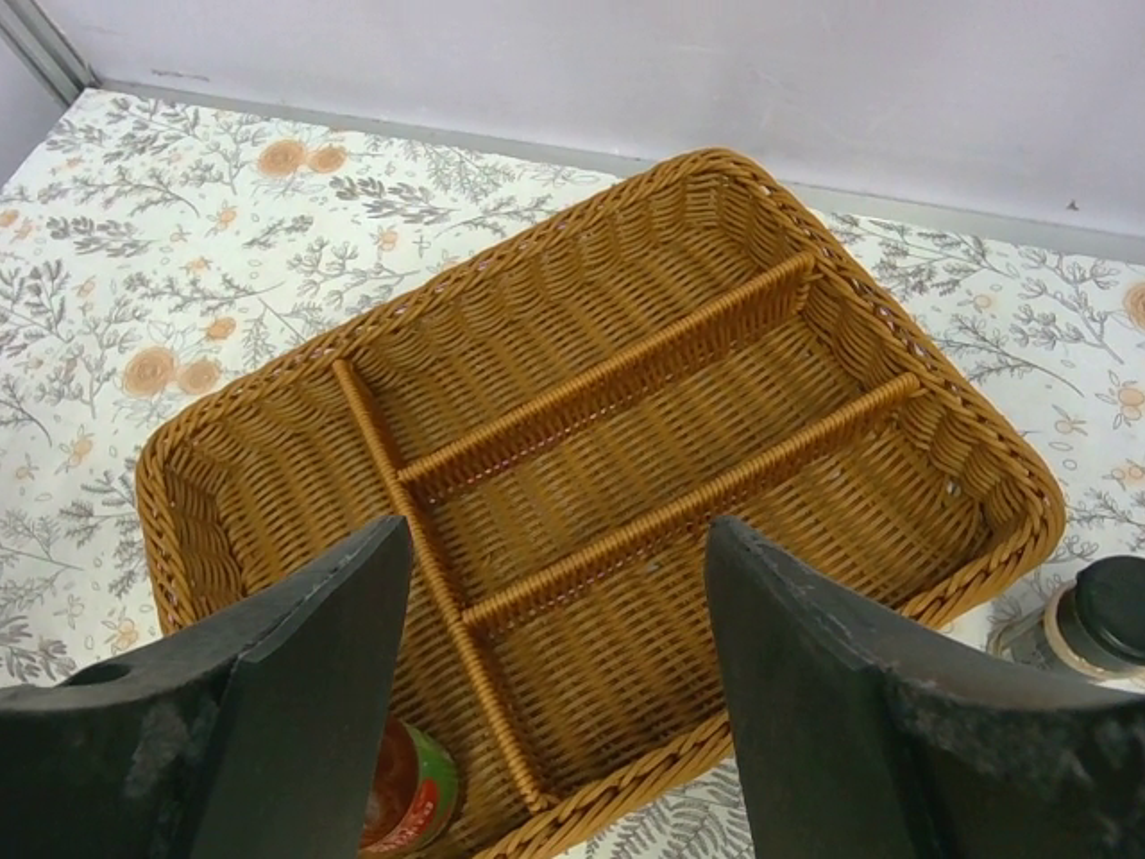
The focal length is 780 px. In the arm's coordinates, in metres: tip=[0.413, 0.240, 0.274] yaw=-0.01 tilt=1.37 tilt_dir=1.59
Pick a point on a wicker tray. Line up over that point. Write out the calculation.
Wicker tray: at (659, 371)
Where the gripper would land: (640, 726)
Error right in the image ≈ 0.022 m
Error up in the image ≈ 0.185 m
Image right, in the arm's axes = (cos(yaw), sin(yaw)) = (cos(-0.01), sin(-0.01)) = (1.000, -0.010)
Image up, in the arm's axes = (-sin(yaw), cos(yaw)) = (0.010, 1.000)
Move = error right × image right + error up × image up = 0.022 × (1.000, -0.010) + 0.185 × (0.010, 1.000) = (0.024, 0.185) m
Target = tip + move = (0.413, 0.240) + (0.024, 0.185) = (0.437, 0.425) m
Length of the move = √(0.024² + 0.185²) = 0.187 m
Lined up to begin with (within 0.02 m)? 0.187 ≥ 0.02, so no
